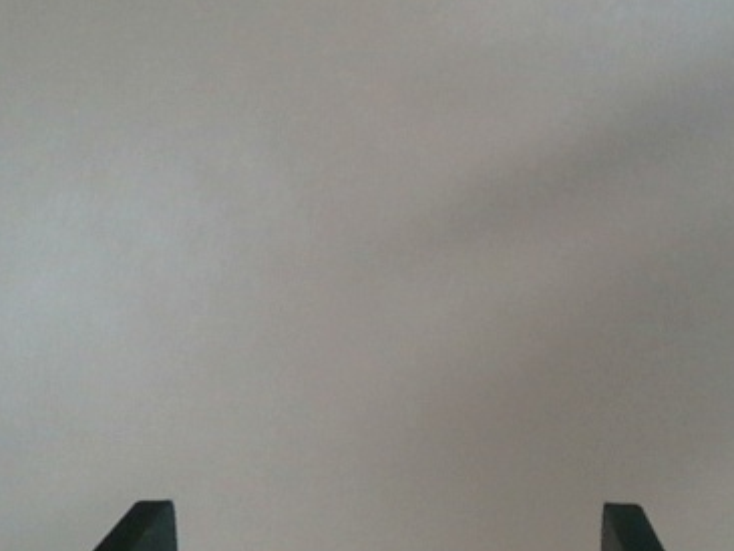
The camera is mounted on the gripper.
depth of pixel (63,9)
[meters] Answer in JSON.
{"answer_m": 0.464}

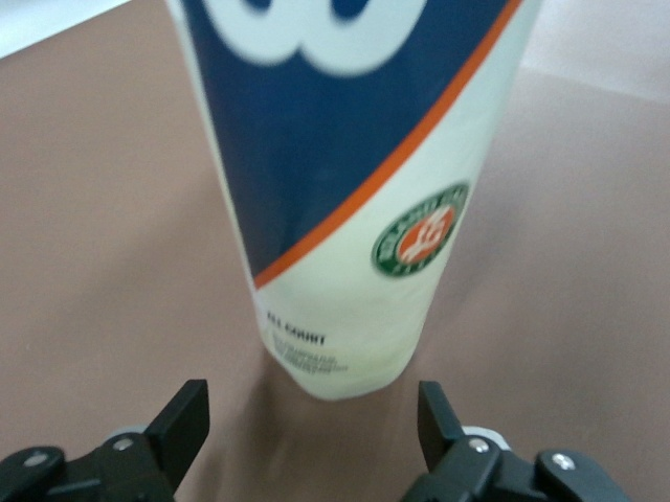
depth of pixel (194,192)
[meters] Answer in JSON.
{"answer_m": 0.266}

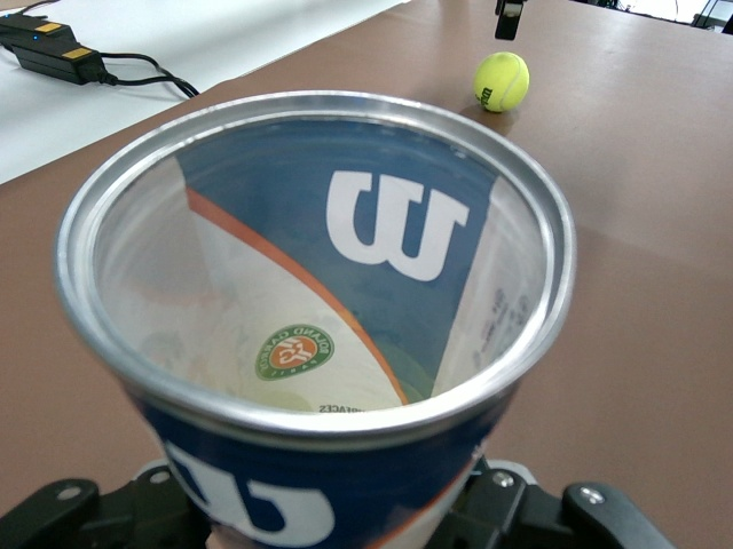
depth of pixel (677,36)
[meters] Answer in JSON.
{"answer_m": 0.822}

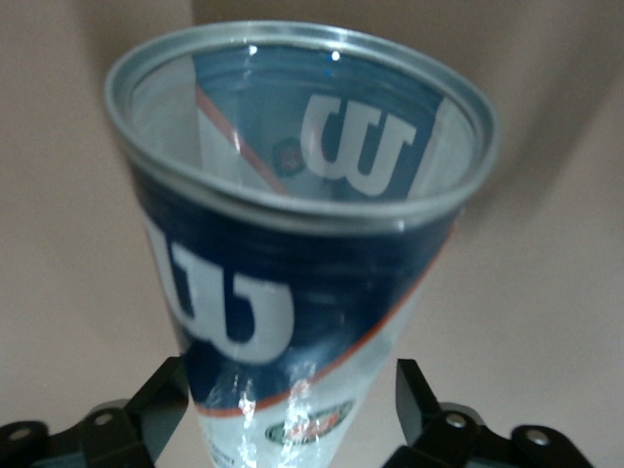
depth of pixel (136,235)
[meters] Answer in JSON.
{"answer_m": 0.164}

